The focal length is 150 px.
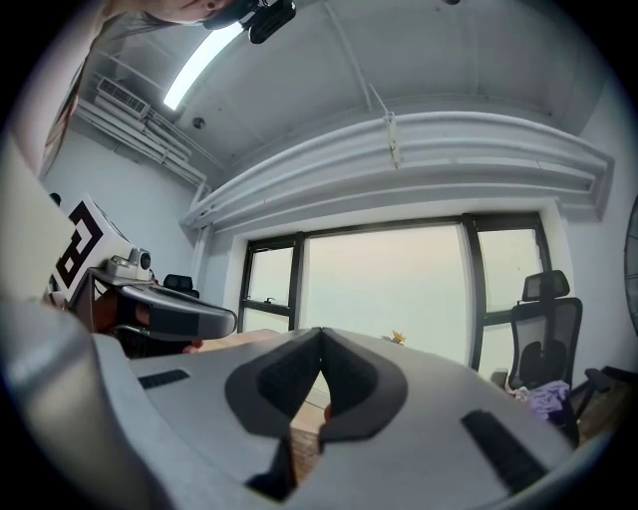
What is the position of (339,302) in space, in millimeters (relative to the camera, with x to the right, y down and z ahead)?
(179, 476, 1432)

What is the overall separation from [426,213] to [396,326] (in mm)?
1005

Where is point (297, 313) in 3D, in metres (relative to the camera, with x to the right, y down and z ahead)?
(-0.250, 0.630, 1.525)

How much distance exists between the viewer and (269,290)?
184.1 centimetres

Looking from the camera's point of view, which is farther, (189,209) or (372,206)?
(189,209)

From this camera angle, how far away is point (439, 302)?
1039 millimetres

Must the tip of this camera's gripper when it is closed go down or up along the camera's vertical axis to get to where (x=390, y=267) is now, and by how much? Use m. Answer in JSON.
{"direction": "down", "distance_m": 0.071}

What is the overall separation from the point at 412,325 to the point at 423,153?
1.310 meters

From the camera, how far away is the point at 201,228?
214.3 cm

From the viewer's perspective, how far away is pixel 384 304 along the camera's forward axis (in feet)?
4.086

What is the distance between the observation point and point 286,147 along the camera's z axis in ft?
5.790

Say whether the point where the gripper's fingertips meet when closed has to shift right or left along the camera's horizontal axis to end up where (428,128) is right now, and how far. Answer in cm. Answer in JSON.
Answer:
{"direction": "right", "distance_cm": 63.1}

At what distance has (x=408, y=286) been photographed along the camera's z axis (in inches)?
46.94

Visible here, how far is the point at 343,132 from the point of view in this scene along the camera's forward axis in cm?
76.6

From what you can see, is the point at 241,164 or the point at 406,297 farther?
the point at 241,164

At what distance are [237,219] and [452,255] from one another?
8.517ft

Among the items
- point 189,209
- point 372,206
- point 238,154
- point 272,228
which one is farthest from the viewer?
point 238,154

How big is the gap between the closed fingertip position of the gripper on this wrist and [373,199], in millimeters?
1247

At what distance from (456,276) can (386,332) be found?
77.3cm

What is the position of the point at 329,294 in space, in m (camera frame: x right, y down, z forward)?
(0.084, 0.412, 1.500)

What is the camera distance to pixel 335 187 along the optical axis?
1.327m

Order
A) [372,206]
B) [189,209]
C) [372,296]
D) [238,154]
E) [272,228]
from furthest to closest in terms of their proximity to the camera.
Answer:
[238,154] → [189,209] → [272,228] → [372,296] → [372,206]

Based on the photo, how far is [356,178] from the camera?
1191 mm

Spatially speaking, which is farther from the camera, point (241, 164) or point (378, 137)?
point (241, 164)

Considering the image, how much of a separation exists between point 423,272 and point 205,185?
3.425 metres

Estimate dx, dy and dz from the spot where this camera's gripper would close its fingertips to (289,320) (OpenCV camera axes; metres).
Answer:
(-0.328, 0.653, 1.401)

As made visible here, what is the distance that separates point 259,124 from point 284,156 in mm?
1543
